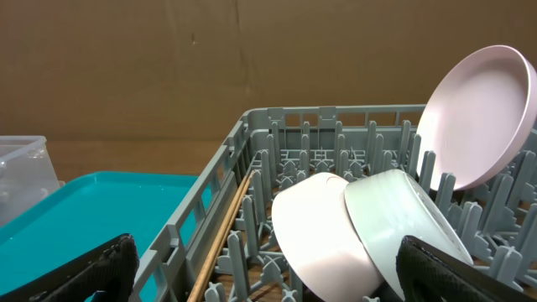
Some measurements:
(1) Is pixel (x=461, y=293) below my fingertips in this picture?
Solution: Yes.
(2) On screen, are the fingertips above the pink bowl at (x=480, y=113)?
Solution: No.
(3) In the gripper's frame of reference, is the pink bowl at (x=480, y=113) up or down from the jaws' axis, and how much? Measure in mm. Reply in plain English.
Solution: For the arm to point straight at the pink bowl at (x=480, y=113), its up/down shift in the gripper's own frame is 25mm down.
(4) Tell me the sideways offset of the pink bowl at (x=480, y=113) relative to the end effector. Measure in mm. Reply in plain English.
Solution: Compared with the fingertips, the pink bowl at (x=480, y=113) sits off to the side by 258mm to the right.
